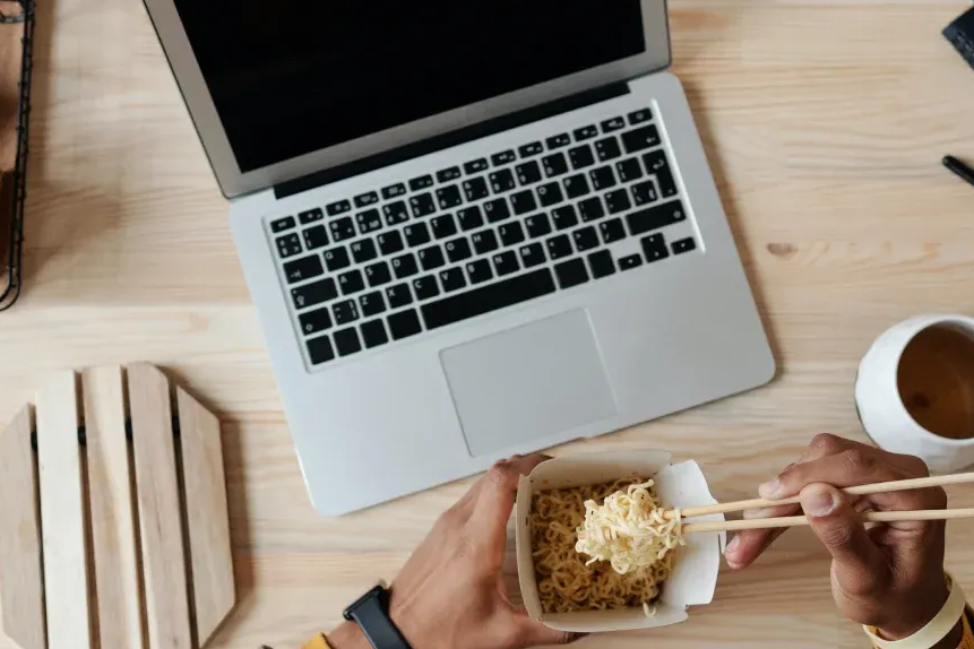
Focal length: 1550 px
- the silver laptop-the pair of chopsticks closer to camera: pair of chopsticks
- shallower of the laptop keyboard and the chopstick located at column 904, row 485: chopstick
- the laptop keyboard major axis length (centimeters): 27
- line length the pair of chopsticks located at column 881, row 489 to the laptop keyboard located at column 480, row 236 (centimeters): 34
